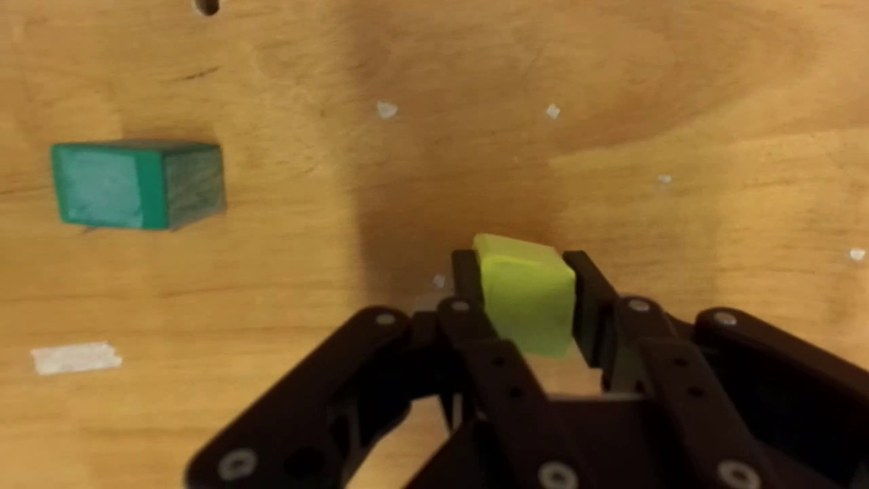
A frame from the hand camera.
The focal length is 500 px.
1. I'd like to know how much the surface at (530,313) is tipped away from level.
4°
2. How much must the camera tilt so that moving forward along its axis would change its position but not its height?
75°
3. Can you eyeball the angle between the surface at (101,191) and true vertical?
89°
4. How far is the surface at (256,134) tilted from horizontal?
0°
